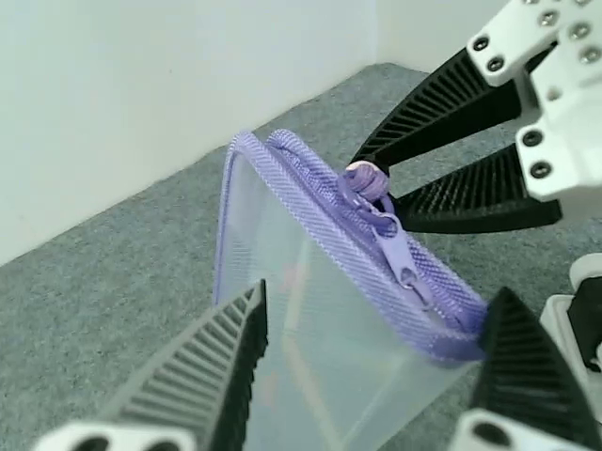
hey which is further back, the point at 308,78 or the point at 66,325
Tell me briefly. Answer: The point at 308,78 is the farther one.
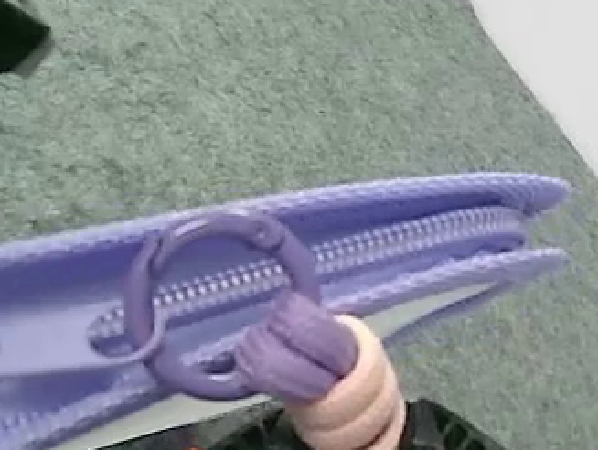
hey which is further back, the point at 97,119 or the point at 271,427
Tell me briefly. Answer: The point at 97,119 is the farther one.
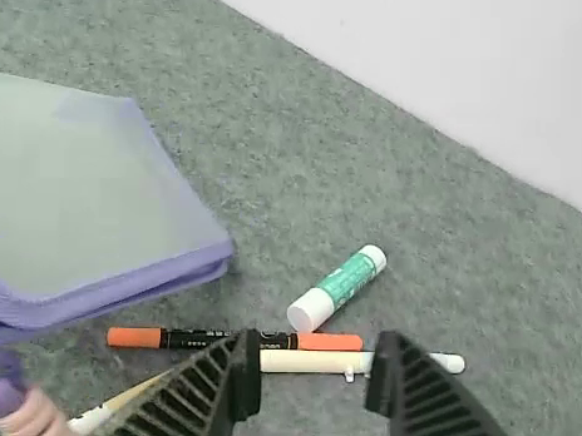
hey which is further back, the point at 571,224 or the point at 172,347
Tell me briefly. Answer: The point at 571,224 is the farther one.
